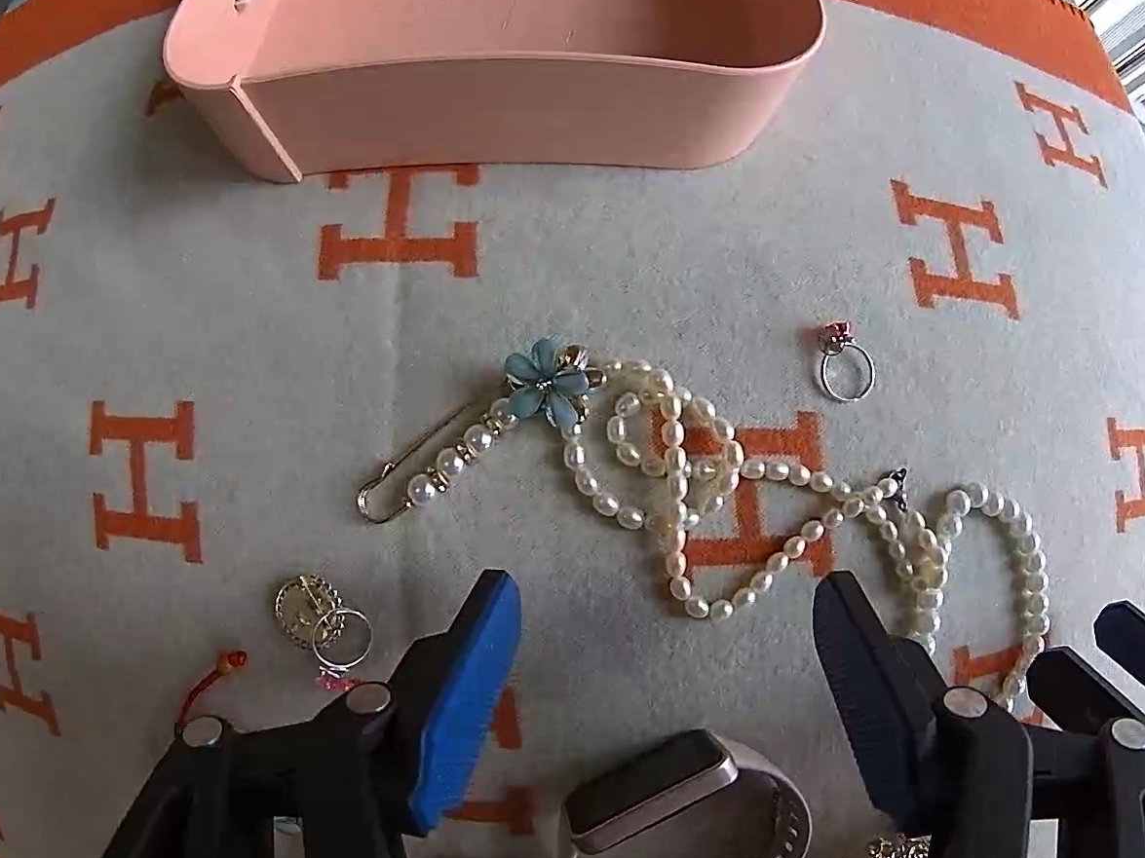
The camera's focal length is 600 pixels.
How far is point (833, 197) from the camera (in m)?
0.168
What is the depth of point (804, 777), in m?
0.148
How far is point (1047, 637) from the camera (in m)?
0.167
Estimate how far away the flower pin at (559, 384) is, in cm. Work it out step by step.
Physical span ≈ 2.1 cm
Edges: (505, 369), (589, 393)
Span in the image = √((589 − 505)² + (393 − 369)²) = 87 px
Depth = focal length × physical span ÷ span in the image = 600 × 2.1 ÷ 87 = 14.5 cm
